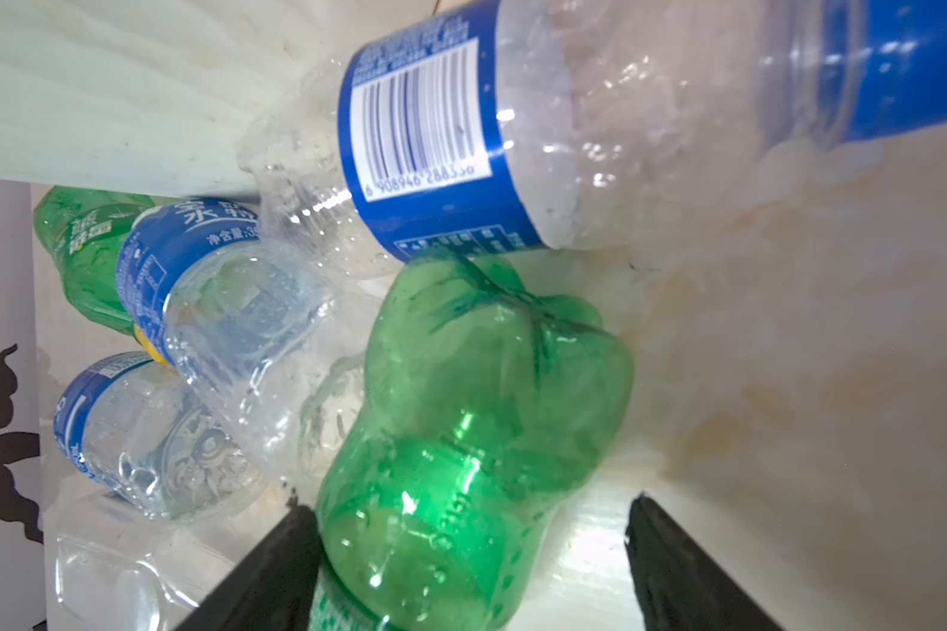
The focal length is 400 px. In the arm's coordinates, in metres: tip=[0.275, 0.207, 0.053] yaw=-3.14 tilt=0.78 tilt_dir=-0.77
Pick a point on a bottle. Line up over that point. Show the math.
Bottle: at (138, 433)
Spot straight below the gripper: (467, 522)
Error right in the image ≈ -0.151 m
Error up in the image ≈ -0.001 m
Image right, in the arm's axes = (cos(yaw), sin(yaw)) = (cos(-3.14), sin(-3.14)) = (-1.000, -0.002)
Image up, in the arm's axes = (-sin(yaw), cos(yaw)) = (0.002, -1.000)
Move = error right · image right + error up · image up = -0.151 · (-1.000, -0.002) + (-0.001) · (0.002, -1.000) = (0.151, 0.001) m
Goal = tip + move = (0.275, 0.207) + (0.151, 0.001) = (0.426, 0.208) m
Distance to move = √(0.151² + 0.001²) = 0.151 m
Lined up before moving (within 0.02 m)? 0.151 ≥ 0.02, so no
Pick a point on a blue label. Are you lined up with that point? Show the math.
Blue label: at (419, 134)
Spot straight below the gripper: (467, 522)
Error right in the image ≈ 0.001 m
Error up in the image ≈ 0.080 m
Image right, in the arm's axes = (cos(yaw), sin(yaw)) = (cos(-3.14), sin(-3.14)) = (-1.000, -0.002)
Image up, in the arm's axes = (-sin(yaw), cos(yaw)) = (0.002, -1.000)
Move = error right · image right + error up · image up = 0.001 · (-1.000, -0.002) + 0.080 · (0.002, -1.000) = (-0.001, -0.080) m
Goal = tip + move = (0.275, 0.207) + (-0.001, -0.080) = (0.274, 0.127) m
Distance to move = √((-0.001)² + (-0.080)²) = 0.080 m
Lined up (within 0.02 m)? 0.080 ≥ 0.02, so no
